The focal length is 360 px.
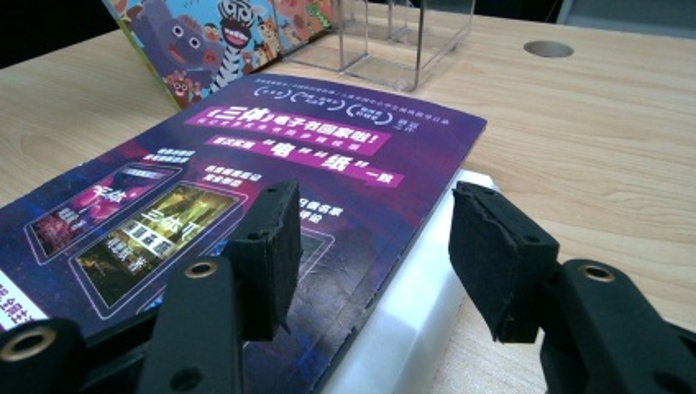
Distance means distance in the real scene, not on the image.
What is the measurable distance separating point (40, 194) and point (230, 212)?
0.112 metres

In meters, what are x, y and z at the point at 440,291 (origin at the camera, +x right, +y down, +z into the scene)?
(0.035, 0.036, 0.134)

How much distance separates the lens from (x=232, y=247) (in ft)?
0.239

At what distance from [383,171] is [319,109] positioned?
0.239ft

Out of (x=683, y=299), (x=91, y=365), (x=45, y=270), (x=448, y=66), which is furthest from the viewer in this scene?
(x=448, y=66)

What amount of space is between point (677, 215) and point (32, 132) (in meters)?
0.484

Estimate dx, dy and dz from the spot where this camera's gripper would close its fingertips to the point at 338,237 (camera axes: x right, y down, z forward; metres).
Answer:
(-0.012, 0.010, 0.031)

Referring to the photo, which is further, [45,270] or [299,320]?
[45,270]

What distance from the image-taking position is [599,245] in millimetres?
190

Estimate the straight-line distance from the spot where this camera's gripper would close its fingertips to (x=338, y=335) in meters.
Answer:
0.040

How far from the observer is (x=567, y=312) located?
2.48 inches

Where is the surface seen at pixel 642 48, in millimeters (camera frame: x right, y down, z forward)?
(312, -156, 373)

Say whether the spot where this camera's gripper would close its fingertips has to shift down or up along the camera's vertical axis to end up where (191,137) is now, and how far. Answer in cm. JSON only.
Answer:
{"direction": "up", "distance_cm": 4.2}

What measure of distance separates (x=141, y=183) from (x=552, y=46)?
422 mm

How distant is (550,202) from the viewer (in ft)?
0.707

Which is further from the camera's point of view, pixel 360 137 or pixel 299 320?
pixel 360 137

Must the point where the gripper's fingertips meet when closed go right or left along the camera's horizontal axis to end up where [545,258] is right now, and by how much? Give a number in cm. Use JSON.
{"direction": "right", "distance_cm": 3.1}

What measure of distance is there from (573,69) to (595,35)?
110 millimetres

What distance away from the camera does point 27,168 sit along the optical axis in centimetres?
27.0

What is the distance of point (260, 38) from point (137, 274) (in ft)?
0.989

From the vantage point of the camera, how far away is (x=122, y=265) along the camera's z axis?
0.141 m

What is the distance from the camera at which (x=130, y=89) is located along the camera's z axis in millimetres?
364

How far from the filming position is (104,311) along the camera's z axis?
0.126 meters

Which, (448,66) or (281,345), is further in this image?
(448,66)

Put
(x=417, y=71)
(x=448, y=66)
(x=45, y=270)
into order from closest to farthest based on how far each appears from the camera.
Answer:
(x=45, y=270)
(x=417, y=71)
(x=448, y=66)

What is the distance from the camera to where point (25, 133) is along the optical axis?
309 mm

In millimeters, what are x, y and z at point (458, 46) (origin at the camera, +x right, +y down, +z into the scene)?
(126, -169, 400)
